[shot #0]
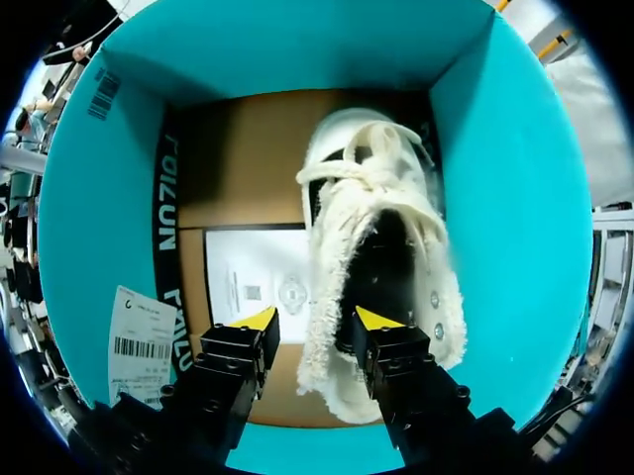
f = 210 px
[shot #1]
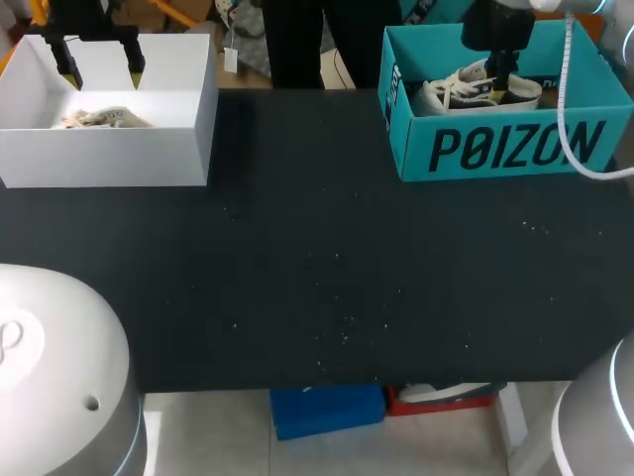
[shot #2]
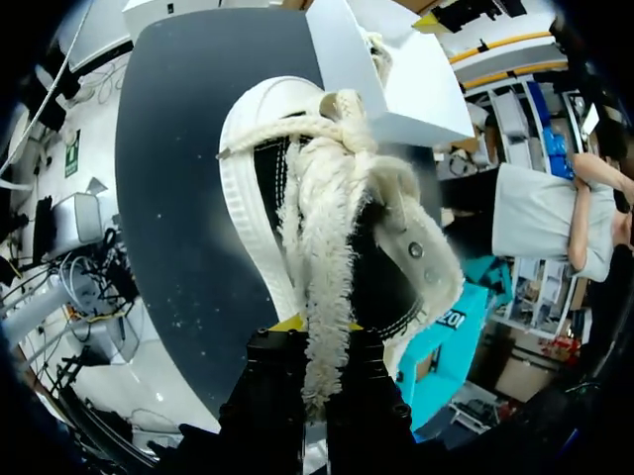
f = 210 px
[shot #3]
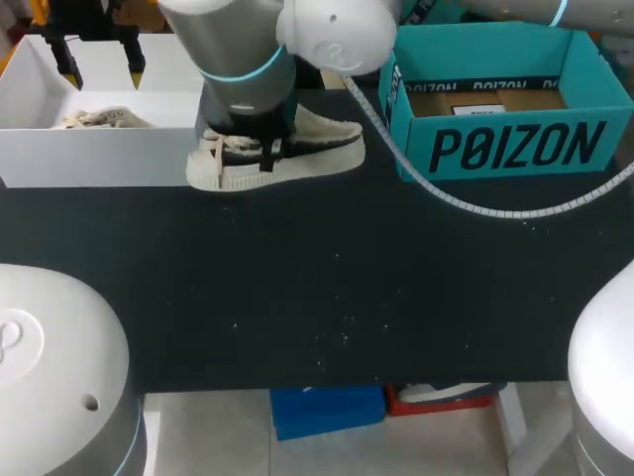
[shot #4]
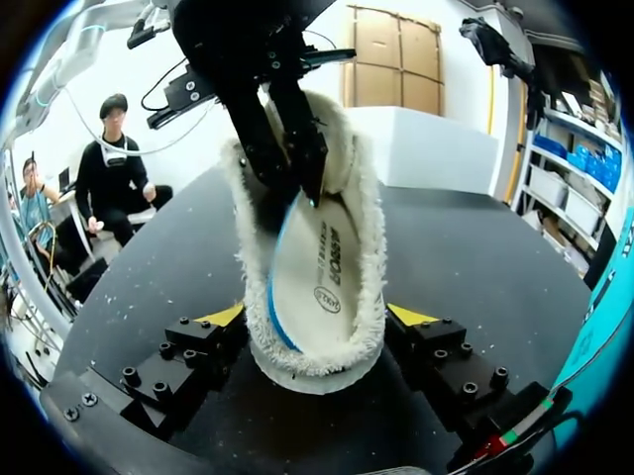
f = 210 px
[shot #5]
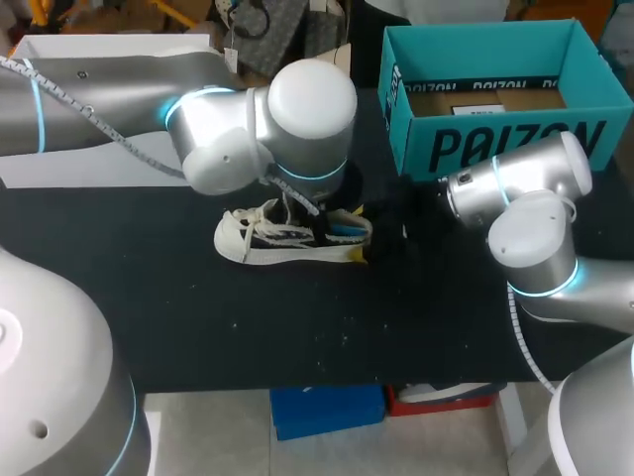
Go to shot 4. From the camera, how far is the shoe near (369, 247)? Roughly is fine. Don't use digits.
One hundred millimetres
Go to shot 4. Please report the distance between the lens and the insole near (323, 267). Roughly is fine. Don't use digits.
One hundred six millimetres
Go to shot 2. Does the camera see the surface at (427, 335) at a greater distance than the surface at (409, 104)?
Yes
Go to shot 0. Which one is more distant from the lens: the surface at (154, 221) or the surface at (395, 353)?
The surface at (154, 221)
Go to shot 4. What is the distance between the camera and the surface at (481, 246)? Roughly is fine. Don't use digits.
One hundred ninety-four millimetres
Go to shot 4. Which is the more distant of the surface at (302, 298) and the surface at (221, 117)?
The surface at (221, 117)
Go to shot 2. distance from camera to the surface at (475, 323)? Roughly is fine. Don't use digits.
Three hundred ninety-six millimetres
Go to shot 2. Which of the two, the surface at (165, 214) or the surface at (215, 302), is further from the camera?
The surface at (215, 302)
